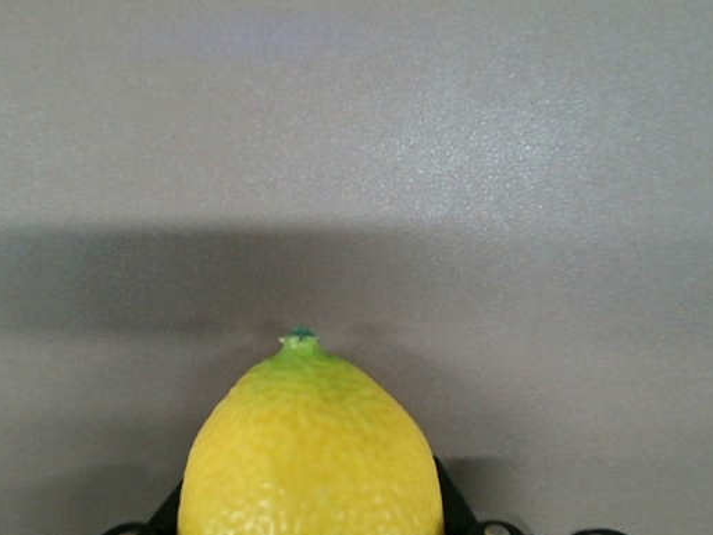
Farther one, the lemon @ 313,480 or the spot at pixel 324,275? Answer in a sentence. It's the spot at pixel 324,275.
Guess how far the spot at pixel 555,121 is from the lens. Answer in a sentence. I'd say 14.0 cm.
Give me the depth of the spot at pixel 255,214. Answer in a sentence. Its depth is about 14.3 cm.
